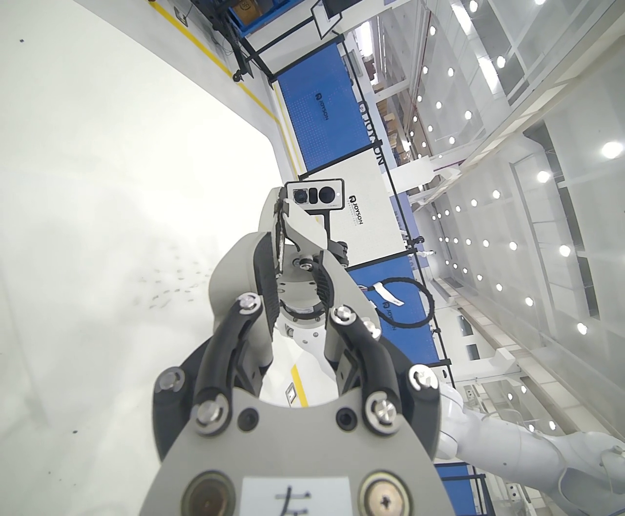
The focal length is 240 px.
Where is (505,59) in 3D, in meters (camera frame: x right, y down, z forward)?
(3.843, -3.763, 3.976)

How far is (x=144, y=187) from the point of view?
0.273 metres

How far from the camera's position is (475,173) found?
5.760 meters

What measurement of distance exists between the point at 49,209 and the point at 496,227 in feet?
24.074

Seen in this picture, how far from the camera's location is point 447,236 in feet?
22.916

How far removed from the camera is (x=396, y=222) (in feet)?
9.208

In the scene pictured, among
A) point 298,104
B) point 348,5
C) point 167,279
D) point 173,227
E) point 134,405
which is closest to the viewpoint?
point 134,405

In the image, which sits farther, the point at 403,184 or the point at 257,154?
the point at 403,184

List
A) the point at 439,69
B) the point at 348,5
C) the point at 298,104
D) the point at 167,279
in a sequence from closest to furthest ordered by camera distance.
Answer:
1. the point at 167,279
2. the point at 348,5
3. the point at 298,104
4. the point at 439,69

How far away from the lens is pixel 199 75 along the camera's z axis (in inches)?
64.31

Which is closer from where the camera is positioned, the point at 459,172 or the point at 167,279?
the point at 167,279

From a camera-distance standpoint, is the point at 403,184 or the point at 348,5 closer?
the point at 348,5

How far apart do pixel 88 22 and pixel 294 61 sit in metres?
3.455

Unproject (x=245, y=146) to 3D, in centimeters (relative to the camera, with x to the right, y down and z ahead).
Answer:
(-13.4, -25.8, 53.8)

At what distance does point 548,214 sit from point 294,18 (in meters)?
5.529

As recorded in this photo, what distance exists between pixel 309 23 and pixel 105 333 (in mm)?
3379

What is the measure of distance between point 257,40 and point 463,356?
7.838 metres

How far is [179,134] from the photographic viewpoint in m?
0.349

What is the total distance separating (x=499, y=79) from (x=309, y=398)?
21.460 feet

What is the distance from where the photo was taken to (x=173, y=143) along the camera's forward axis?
1.087 feet

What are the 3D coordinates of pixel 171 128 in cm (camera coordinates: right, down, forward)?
(-19.5, -19.0, 33.4)

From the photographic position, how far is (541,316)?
16.035 ft

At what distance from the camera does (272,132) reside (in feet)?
8.918
